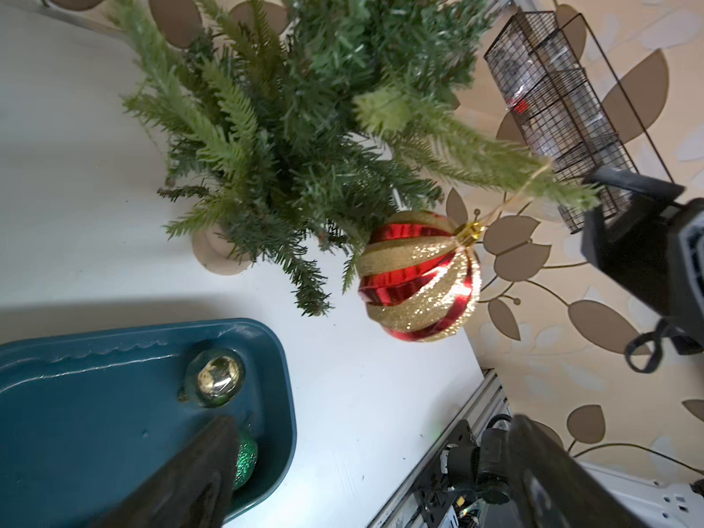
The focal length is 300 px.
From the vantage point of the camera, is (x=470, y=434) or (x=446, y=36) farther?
(x=470, y=434)

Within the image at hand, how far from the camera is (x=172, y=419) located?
314 millimetres

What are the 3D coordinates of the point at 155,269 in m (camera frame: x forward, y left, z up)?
(0.356, 0.223, -0.007)

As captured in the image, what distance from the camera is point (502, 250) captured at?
2.313 feet

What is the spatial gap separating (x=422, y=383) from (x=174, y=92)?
553 millimetres

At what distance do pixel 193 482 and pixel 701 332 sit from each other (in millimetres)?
256

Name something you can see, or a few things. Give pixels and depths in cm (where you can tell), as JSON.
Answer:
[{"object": "red-and-gold striped ornament", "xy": [421, 276], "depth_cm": 17.5}, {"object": "small gold ornament", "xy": [217, 377], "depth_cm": 31.2}, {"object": "green glitter ornament", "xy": [245, 458]}]

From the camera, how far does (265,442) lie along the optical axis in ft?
1.122

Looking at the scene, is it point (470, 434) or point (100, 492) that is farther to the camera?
point (470, 434)

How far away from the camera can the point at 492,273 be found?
729 mm

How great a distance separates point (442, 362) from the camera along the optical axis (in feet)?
2.048

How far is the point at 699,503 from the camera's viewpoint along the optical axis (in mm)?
322

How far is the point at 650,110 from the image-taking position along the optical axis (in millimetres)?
489

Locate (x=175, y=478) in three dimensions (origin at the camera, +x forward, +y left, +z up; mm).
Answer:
(70, 40, -46)

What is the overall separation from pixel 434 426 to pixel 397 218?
1.571 ft

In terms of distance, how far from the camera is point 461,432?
22.51 inches

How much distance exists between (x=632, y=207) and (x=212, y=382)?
0.398 m

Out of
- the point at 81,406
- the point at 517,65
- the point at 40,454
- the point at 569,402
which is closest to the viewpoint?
the point at 40,454
